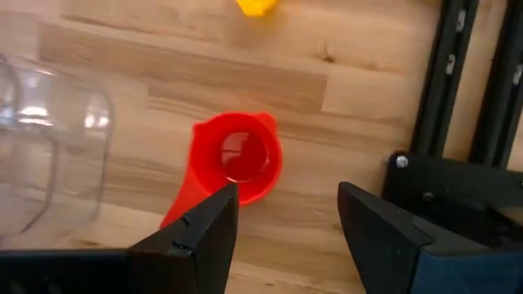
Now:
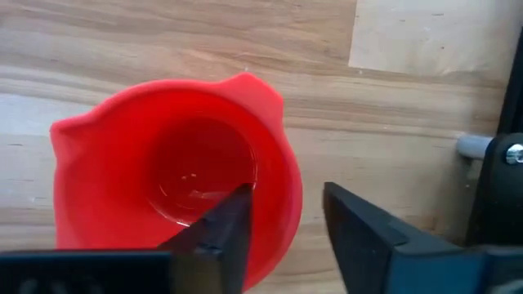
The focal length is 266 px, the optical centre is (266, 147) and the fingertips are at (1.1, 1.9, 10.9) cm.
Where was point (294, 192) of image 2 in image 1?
[278, 172]
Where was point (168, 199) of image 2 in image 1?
[226, 166]
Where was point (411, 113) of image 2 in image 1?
[356, 137]
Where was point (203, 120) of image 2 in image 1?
[246, 130]
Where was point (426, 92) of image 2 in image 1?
[366, 127]
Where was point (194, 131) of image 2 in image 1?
[241, 135]
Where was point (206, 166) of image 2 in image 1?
[245, 152]
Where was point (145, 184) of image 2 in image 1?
[218, 157]
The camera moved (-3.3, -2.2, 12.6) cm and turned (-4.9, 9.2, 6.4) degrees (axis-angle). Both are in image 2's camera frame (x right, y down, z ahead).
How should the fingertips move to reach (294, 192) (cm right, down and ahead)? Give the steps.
In image 1: (278, 172)
Lens distortion: small
Without the rotation = (278, 172) rotated by (4.9, -9.2, -6.4) degrees = (237, 150)
Shift in x = 237 - 294 = -57 px
Pixels from centre = 237 - 266 = -29 px
Depth = (focal length × move right - pixels from centre × move ahead) / shift = (266 × (-3.3) - (-29) × 12.6) / (-57) = (-877.8 - (-365.4)) / (-57) = -512.4 / (-57) = 9.0 cm
Right of the camera = (x - centre x) × depth / focal length = (294 - 266) × 9.0 / 266 = 0.9 cm
Down from the camera = (y - centre y) × depth / focal length = (192 - 147) × 9.0 / 266 = 1.5 cm
From the fingertips = (right, down, depth) - fingertips = (0.9, 1.5, 9.0) - (1.1, 1.9, 10.9) = (-0.2, -0.4, -1.9) cm
Would closing now pinch that exact spot? yes
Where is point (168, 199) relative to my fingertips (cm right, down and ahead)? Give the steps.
In image 1: (226, 166)
Lens distortion: small
Without the rotation = (226, 166) rotated by (4.9, -9.2, -6.4) degrees = (182, 150)
Shift in y = 150 - 199 = -49 px
Pixels from centre = 150 - 147 = 3 px
Depth = (focal length × move down - pixels from centre × move ahead) / shift = (266 × (-2.2) - 3 × 12.6) / (-49) = (-585.2 - 37.8) / (-49) = -623 / (-49) = 12.7 cm
Right of the camera = (x - centre x) × depth / focal length = (168 - 266) × 12.7 / 266 = -4.7 cm
Down from the camera = (y - centre y) × depth / focal length = (199 - 147) × 12.7 / 266 = 2.5 cm
From the fingertips = (right, down, depth) - fingertips = (-4.7, 2.5, 12.7) - (1.1, 1.9, 10.9) = (-5.8, 0.6, 1.8) cm
Would closing now pinch that exact spot? no
